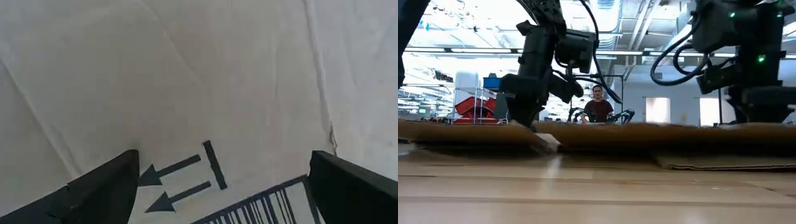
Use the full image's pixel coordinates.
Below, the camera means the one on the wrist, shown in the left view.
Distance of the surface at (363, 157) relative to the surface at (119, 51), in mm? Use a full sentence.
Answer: The distance separating the surface at (119, 51) and the surface at (363, 157) is roughly 147 mm.
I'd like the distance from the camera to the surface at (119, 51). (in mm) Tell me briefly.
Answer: The camera depth at the surface at (119, 51) is 110 mm.
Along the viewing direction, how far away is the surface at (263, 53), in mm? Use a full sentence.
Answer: The estimated depth of the surface at (263, 53) from the camera is 125 mm.
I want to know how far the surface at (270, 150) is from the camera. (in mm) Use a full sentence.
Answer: Relative to the camera, the surface at (270, 150) sits at a depth of 140 mm.
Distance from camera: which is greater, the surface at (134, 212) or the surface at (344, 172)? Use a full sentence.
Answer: For the surface at (134, 212) versus the surface at (344, 172), the deeper object is the surface at (134, 212).
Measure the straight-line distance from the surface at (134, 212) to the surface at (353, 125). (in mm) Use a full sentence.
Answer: Measured in 3D, the distance from the surface at (134, 212) to the surface at (353, 125) is 127 mm.
